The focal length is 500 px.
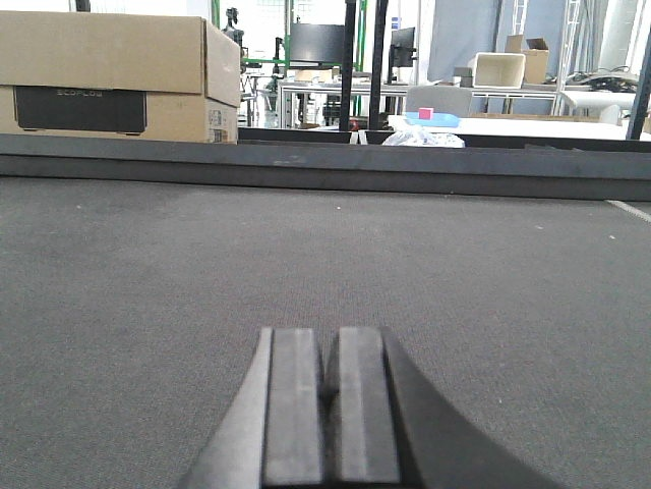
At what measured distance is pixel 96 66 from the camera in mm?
896

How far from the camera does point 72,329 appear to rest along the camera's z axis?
443mm

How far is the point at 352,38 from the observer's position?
69.34 inches

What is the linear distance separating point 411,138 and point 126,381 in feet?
4.563

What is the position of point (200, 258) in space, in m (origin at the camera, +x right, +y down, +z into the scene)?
(-0.148, 0.036, 0.601)

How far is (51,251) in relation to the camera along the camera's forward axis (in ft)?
1.992

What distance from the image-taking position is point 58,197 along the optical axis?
823mm

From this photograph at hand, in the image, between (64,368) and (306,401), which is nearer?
(306,401)

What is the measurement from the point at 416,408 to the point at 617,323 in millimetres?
477

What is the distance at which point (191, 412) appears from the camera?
344 mm

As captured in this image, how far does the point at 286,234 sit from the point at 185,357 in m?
0.301

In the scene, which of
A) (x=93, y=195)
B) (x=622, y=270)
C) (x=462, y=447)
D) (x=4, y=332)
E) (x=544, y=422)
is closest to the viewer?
(x=462, y=447)

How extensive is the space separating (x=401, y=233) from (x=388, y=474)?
2.087ft

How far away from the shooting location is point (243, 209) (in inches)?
31.27

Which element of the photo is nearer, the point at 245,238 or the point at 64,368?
the point at 64,368

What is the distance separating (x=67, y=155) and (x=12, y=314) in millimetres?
531

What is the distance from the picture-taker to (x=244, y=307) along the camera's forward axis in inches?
19.30

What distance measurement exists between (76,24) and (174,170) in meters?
0.296

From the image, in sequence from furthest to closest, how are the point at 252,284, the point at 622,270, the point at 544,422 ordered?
the point at 622,270 > the point at 252,284 > the point at 544,422

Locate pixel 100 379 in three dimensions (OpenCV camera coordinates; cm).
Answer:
(-16.7, 11.3, 37.7)

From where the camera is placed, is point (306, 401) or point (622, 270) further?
point (622, 270)

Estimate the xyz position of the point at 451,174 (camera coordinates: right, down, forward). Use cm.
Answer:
(22.5, -9.5, 89.7)

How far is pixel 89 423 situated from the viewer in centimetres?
33.2
